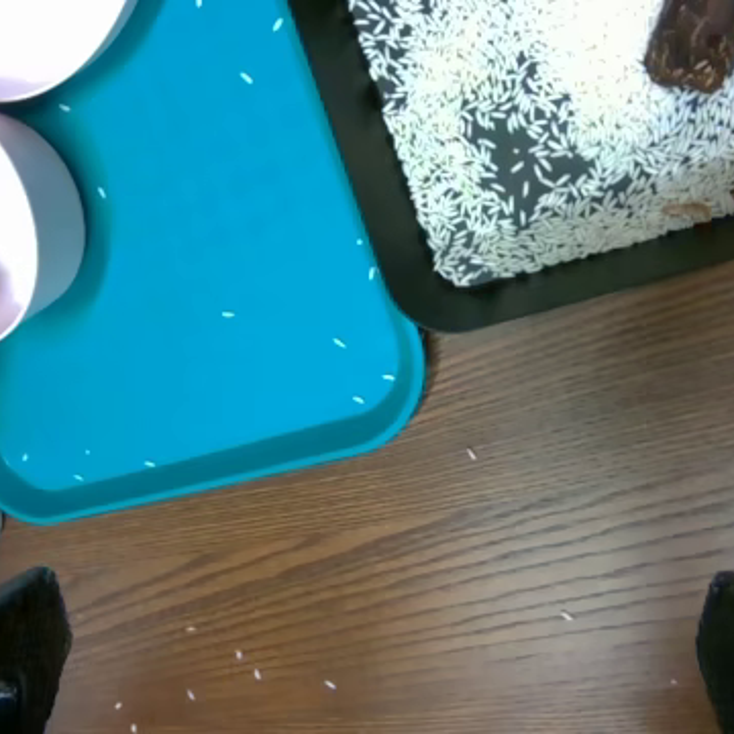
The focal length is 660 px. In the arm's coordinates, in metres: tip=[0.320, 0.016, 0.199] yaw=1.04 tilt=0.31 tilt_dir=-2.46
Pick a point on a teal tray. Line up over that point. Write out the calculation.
Teal tray: pixel (219, 365)
Going straight down, the gripper lands at: (517, 310)
Error right in the image ≈ -0.147 m
Error up in the image ≈ -0.044 m
Image right, in the arm's axes = (cos(yaw), sin(yaw)) = (cos(1.04), sin(1.04)) = (0.506, 0.862)
Image up, in the arm's axes = (-sin(yaw), cos(yaw)) = (-0.862, 0.506)
Move = error right · image right + error up · image up = -0.147 · (0.506, 0.862) + (-0.044) · (-0.862, 0.506) = (-0.036, -0.149) m
New position = tip + move = (0.320, 0.016) + (-0.036, -0.149) = (0.284, -0.133) m
Distance to move = √((-0.036)² + (-0.149)²) = 0.153 m
Already lined up (within 0.02 m)? 0.153 ≥ 0.02, so no
